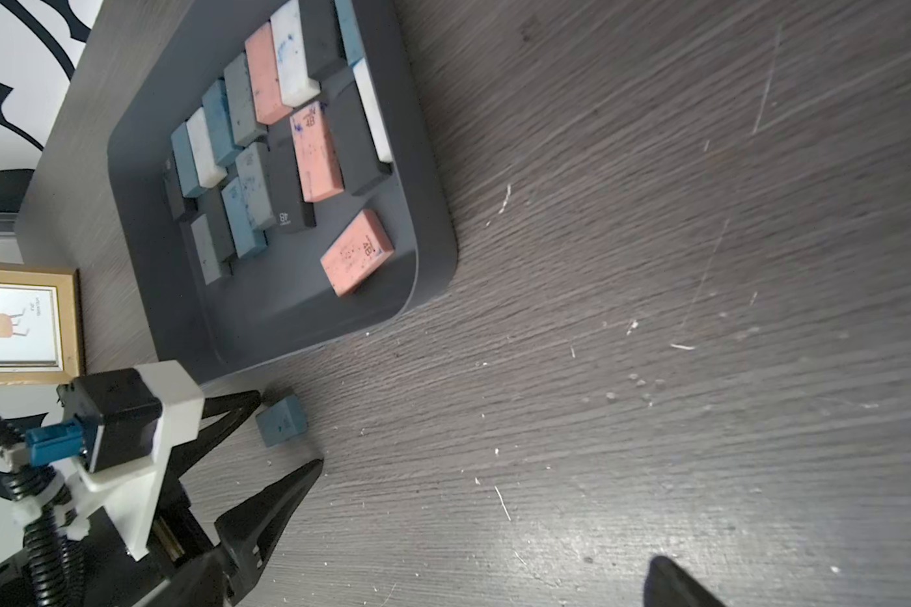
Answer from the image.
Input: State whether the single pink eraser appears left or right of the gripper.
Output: Left
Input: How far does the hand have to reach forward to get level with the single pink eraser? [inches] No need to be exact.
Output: 7 inches
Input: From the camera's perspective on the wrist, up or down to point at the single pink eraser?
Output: Up
